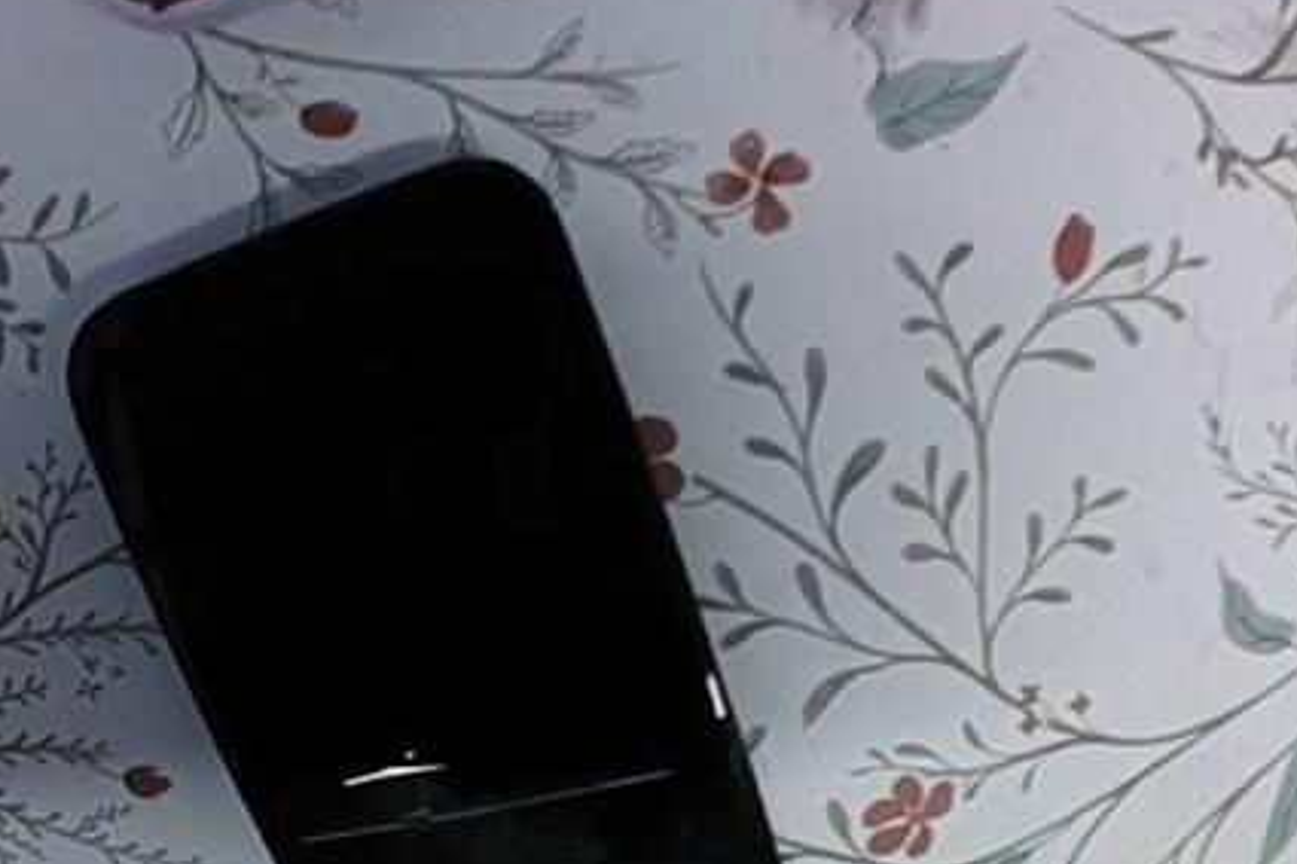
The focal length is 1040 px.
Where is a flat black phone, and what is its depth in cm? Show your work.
Position in the image: (428, 648)
Endpoints: (221, 753), (686, 568)
Size in the image = sqrt((686 - 221)^2 + (753 - 568)^2) = 500 px
Actual size: about 7.1 cm
Distance = focal length * actual size / size in the image = 1040 * 7.1 / 500 = 14.8 cm
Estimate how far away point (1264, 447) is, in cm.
15.5
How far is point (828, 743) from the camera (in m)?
0.16
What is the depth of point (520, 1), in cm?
13.9
